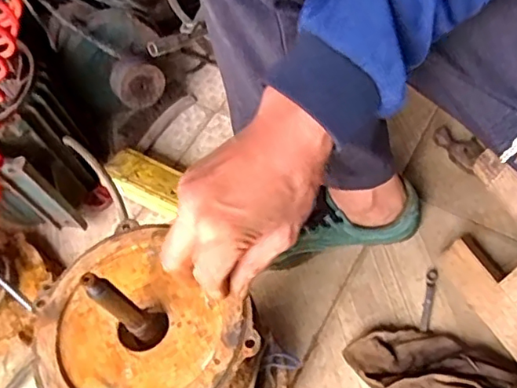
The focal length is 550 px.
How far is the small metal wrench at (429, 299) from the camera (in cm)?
66.6
